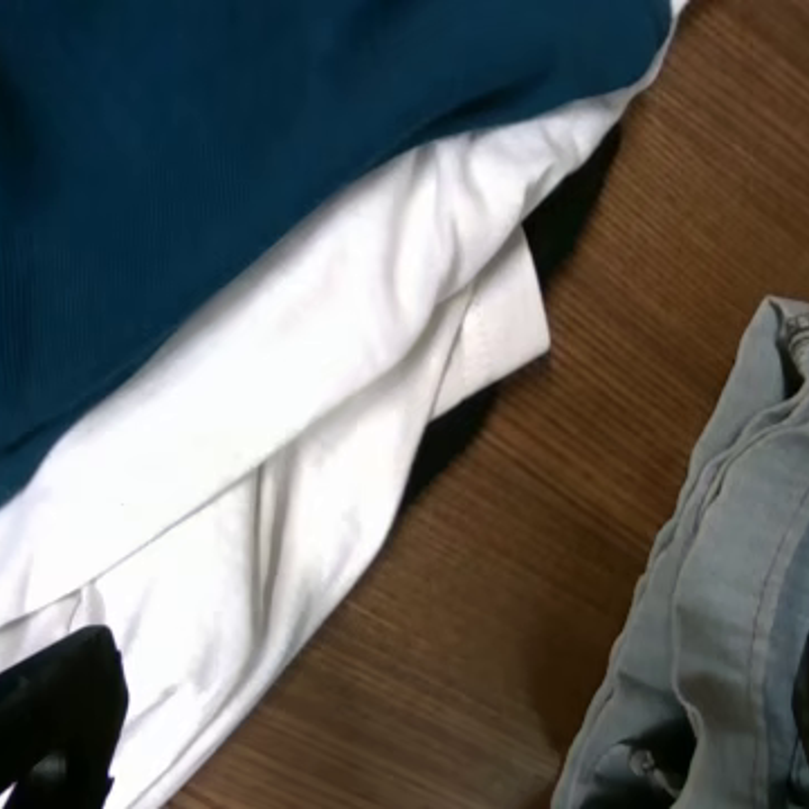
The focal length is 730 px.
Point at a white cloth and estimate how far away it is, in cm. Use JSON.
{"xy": [192, 526], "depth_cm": 16.5}
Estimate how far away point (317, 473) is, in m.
0.18
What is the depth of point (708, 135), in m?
0.20
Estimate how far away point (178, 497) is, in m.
0.16
